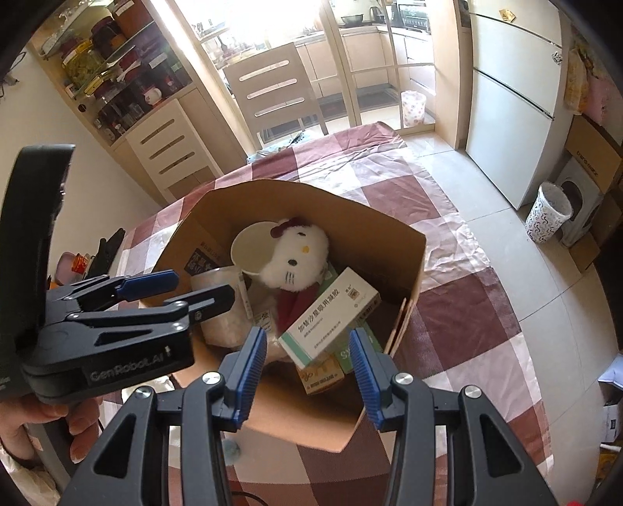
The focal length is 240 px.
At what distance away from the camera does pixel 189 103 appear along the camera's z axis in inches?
32.43

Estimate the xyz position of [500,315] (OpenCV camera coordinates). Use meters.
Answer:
(0.255, 0.060, 0.234)

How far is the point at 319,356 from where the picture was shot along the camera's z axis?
18.8 centimetres

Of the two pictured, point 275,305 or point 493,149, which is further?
point 493,149

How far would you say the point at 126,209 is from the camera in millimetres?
1023

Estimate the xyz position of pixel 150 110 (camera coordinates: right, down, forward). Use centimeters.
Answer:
(-77.9, -79.0, 80.0)

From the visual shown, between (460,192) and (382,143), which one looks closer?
(382,143)

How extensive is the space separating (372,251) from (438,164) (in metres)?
1.502

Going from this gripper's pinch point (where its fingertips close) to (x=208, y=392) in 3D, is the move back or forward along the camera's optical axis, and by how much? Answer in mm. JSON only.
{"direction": "back", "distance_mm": 59}

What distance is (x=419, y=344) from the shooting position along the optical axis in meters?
0.257

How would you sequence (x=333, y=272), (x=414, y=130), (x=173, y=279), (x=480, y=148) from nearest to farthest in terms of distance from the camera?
(x=173, y=279)
(x=333, y=272)
(x=480, y=148)
(x=414, y=130)

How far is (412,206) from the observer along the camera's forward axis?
13.60 inches

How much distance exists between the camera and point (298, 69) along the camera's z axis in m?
0.788

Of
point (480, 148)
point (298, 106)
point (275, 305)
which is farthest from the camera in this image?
point (480, 148)

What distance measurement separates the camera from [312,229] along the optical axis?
227 millimetres

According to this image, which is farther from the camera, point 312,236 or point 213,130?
point 213,130

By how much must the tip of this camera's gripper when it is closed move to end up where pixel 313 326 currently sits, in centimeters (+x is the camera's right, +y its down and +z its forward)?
(0.5, 1.1, 6.7)

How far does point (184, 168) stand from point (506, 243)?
5.645 feet

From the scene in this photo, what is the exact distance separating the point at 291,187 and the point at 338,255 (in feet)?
0.283

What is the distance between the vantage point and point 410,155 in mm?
397

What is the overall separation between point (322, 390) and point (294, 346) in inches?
3.30

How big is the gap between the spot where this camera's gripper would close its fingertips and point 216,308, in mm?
58

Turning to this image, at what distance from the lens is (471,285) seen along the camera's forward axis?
0.872 feet

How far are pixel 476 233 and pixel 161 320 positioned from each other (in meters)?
1.341

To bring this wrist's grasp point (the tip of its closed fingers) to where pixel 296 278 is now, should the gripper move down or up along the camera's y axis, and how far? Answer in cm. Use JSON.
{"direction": "up", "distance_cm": 2.8}

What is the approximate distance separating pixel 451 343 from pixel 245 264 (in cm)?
26.4

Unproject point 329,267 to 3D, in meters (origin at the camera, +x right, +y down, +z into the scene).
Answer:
(0.024, -0.002, 0.248)
